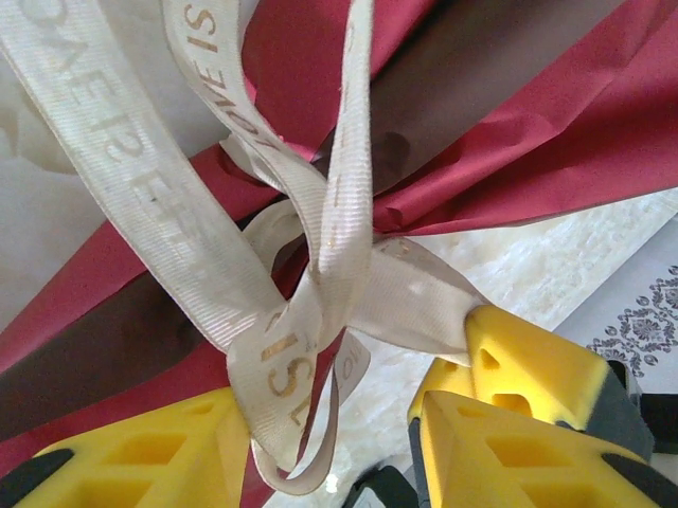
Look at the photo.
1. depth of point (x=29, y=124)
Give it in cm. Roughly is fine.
11
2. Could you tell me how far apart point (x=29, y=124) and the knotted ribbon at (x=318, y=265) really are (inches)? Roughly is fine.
4
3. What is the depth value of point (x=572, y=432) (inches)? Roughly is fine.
3
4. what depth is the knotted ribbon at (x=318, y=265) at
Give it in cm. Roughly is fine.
9
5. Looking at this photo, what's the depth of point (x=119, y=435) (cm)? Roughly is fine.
7
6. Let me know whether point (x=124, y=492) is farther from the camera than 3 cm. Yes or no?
Yes
